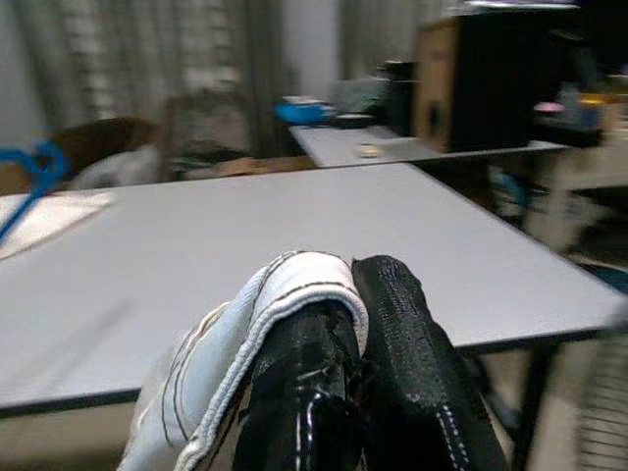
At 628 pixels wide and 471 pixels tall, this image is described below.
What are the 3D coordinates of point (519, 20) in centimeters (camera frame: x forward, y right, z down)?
(91.1, 49.1, -49.9)

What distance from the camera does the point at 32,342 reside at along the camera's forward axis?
0.41 metres

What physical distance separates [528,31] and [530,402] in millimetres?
841

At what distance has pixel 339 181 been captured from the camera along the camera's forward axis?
87.3 cm

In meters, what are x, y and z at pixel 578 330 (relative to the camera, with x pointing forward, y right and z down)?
(0.382, 0.263, 0.094)

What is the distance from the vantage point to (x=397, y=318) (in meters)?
0.07

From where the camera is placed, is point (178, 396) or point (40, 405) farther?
point (40, 405)

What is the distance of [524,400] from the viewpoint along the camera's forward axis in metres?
0.52

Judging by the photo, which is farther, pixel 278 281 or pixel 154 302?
pixel 154 302

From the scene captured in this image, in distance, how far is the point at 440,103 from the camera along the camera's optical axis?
1034 mm

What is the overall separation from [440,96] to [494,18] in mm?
207

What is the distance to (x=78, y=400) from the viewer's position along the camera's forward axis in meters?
0.34

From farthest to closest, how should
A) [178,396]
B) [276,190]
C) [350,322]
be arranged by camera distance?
[276,190]
[178,396]
[350,322]

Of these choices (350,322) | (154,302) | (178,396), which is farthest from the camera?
(154,302)

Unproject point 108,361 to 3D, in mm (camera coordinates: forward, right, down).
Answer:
(383, -194, 123)

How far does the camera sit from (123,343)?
0.40 m

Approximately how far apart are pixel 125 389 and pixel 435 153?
927mm

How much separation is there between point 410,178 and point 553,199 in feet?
1.76

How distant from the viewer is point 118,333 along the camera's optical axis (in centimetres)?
42.0

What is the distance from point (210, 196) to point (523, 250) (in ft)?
1.97

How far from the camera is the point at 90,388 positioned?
1.162 ft

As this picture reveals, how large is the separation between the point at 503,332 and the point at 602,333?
94mm

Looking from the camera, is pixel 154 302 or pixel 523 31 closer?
pixel 154 302
